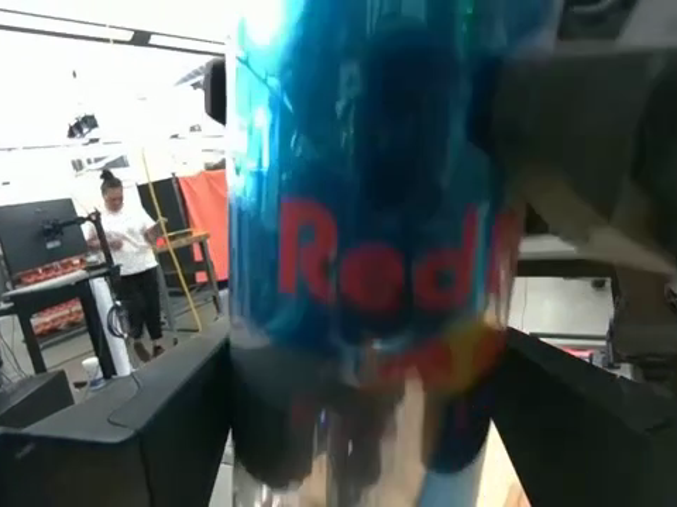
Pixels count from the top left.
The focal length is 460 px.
Kindly provide the distance between the surface at (382, 186) and the can located at (373, 241).
0.9 cm.
How far back from the lens is the can located at (373, 241)?
7.1 cm.
Report the depth difference of the surface at (58, 323) with respect to the surface at (490, 282).
397.7 cm.
